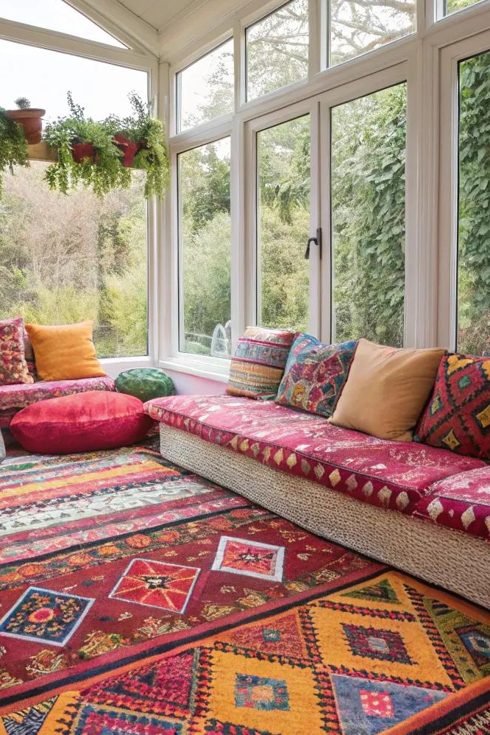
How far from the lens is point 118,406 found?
4402mm

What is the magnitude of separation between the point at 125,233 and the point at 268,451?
324 centimetres

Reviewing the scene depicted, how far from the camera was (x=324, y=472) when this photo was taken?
261 cm

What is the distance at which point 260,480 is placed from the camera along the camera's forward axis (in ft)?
10.4

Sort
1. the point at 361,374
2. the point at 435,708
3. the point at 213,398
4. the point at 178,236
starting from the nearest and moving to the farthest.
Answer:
1. the point at 435,708
2. the point at 361,374
3. the point at 213,398
4. the point at 178,236

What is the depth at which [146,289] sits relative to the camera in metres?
5.77

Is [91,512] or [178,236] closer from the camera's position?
[91,512]

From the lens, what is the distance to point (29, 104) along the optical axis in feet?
15.8

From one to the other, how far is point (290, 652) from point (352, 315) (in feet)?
7.40

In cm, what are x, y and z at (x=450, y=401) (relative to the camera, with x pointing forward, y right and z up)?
(269, 85, -14)

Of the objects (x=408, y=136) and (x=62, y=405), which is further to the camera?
(x=62, y=405)

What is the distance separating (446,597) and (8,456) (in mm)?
3016

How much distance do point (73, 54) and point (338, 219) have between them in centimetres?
292

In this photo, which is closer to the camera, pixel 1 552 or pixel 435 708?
pixel 435 708

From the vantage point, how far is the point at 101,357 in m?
5.52

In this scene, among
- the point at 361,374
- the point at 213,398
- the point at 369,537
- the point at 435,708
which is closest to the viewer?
the point at 435,708

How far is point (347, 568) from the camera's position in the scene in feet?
8.12

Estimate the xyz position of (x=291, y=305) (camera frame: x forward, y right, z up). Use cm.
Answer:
(428, 31, 41)

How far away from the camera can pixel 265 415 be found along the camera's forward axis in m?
3.41

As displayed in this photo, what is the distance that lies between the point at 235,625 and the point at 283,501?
999 millimetres

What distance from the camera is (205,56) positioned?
5169 mm

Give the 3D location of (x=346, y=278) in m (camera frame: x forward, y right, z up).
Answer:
(3.82, 0.59, 0.52)

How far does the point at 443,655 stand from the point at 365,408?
4.17ft
